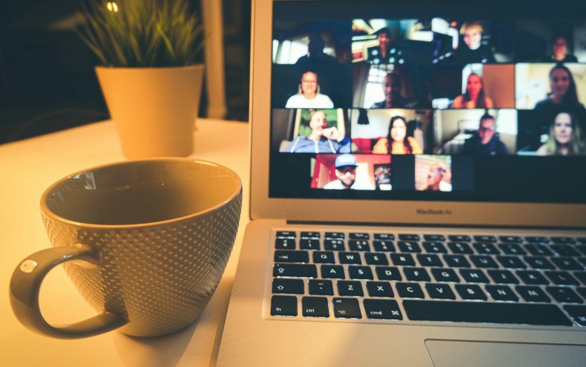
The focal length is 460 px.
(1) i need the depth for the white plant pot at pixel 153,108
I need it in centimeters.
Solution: The photo places the white plant pot at pixel 153,108 at a depth of 45.3 cm.
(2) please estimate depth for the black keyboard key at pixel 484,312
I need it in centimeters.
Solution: The photo places the black keyboard key at pixel 484,312 at a depth of 26.0 cm.
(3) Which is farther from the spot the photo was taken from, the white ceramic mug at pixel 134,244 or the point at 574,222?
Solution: Given the white ceramic mug at pixel 134,244 and the point at 574,222, the farther one from the lens is the point at 574,222.
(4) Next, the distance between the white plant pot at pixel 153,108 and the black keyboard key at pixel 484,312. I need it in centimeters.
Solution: From the white plant pot at pixel 153,108 to the black keyboard key at pixel 484,312 it is 34.3 cm.
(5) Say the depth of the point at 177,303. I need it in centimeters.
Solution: By my estimate, the point at 177,303 is 23.2 cm from the camera.
